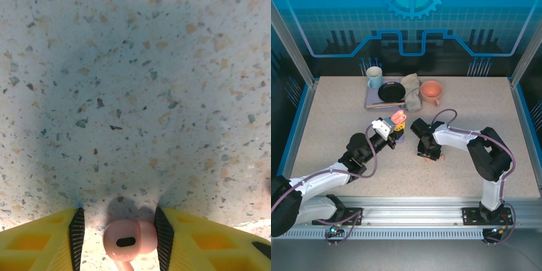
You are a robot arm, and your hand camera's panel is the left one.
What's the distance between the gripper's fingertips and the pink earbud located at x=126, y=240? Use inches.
0.5
